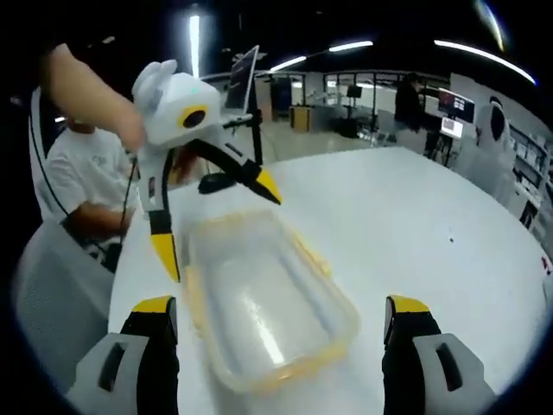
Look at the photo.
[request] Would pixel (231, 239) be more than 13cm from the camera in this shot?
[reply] Yes
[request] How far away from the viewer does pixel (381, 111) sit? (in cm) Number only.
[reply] 257.1
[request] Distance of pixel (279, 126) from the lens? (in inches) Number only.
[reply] 190.6
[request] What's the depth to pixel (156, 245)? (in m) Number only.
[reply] 0.139
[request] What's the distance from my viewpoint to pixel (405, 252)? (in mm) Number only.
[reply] 236
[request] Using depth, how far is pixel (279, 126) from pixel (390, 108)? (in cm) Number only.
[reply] 316.5
